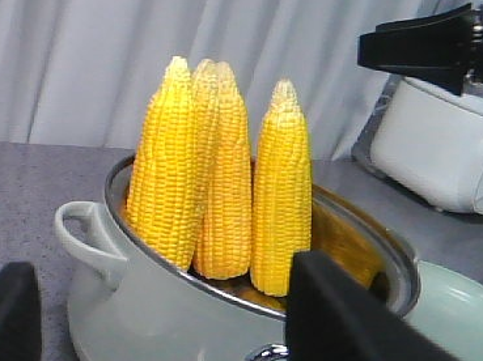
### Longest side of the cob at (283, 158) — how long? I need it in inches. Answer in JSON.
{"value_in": 7.1}

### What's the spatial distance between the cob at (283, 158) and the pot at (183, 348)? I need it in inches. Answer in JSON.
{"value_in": 7.9}

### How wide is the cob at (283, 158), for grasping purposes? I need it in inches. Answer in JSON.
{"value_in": 1.8}

